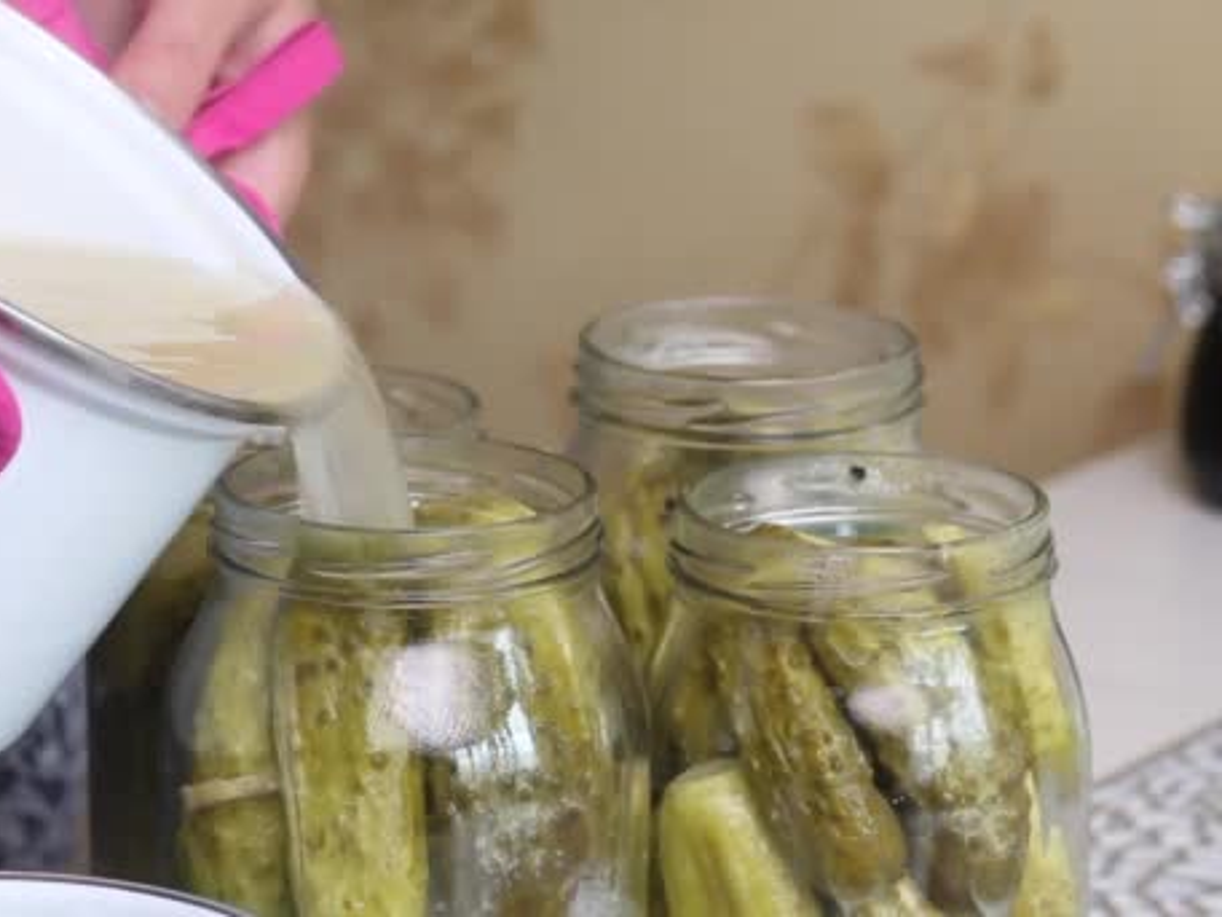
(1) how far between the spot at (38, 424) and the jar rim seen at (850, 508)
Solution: 21.6 cm
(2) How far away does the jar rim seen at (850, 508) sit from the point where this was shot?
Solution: 84.2 cm
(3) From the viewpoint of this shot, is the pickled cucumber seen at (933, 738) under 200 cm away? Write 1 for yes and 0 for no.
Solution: 1
